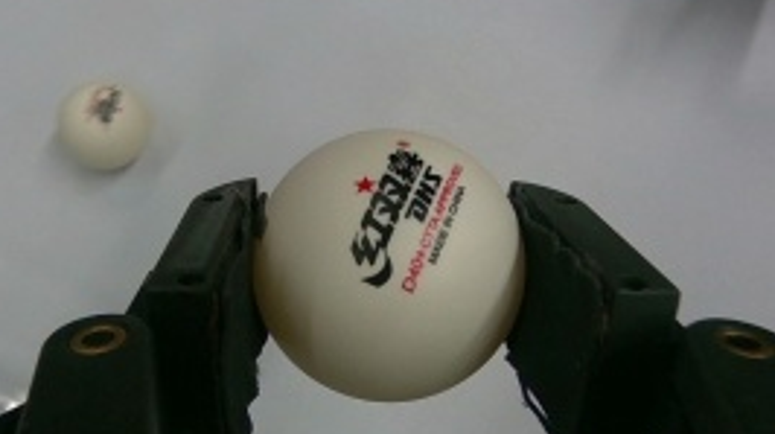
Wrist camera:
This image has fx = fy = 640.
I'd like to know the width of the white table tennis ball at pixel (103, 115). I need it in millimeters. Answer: approximately 37mm
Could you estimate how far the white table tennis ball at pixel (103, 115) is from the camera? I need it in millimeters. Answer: approximately 268mm
